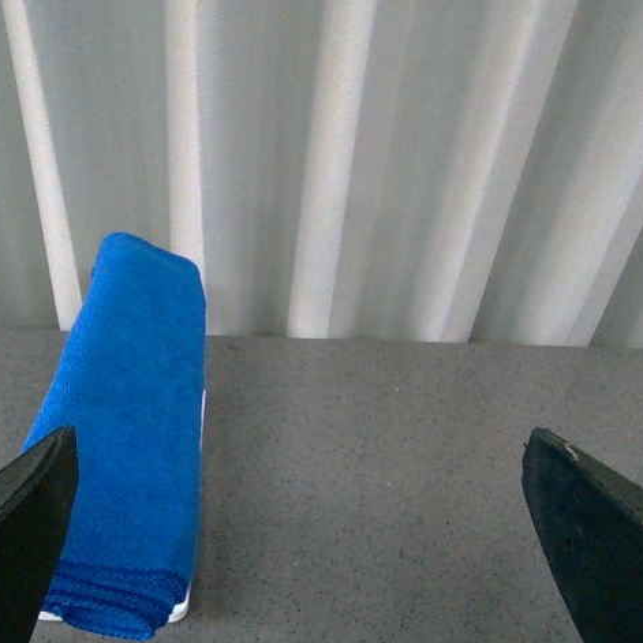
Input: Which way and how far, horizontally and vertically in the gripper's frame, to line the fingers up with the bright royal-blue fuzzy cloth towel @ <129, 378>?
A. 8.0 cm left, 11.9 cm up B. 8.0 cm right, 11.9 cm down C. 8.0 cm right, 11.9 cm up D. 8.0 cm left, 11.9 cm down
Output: D
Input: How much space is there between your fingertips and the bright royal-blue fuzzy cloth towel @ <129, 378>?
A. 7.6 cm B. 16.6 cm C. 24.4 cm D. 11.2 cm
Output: C
